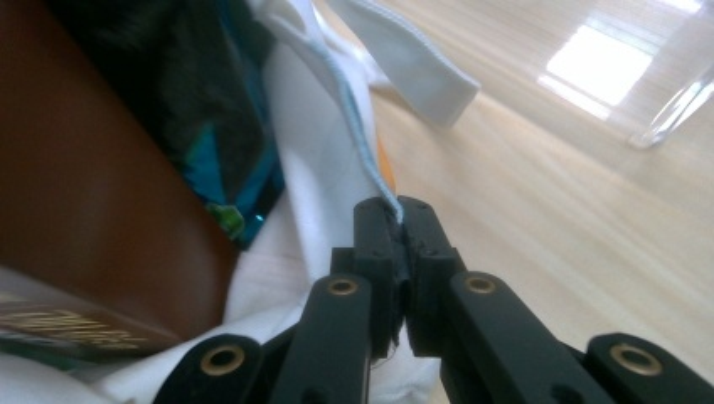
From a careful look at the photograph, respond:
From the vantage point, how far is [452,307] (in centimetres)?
6.9

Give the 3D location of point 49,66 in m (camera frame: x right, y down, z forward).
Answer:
(-0.066, -0.030, 0.078)

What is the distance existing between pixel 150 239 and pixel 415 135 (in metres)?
0.156

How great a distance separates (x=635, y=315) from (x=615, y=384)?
15.0cm

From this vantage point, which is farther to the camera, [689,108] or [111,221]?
[689,108]

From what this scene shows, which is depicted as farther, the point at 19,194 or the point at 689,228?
the point at 689,228

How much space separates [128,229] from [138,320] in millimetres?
28

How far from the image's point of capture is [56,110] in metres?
0.080

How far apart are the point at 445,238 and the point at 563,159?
159 millimetres

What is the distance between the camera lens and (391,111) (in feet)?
0.756

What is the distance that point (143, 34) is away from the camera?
3.61 inches

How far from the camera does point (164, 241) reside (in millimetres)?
120

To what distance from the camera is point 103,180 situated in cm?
9.4

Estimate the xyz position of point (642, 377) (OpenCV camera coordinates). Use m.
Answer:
(0.040, 0.024, 0.051)

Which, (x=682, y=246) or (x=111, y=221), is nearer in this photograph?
(x=111, y=221)

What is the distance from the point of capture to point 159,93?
10.5 centimetres

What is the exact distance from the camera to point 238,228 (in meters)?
0.167
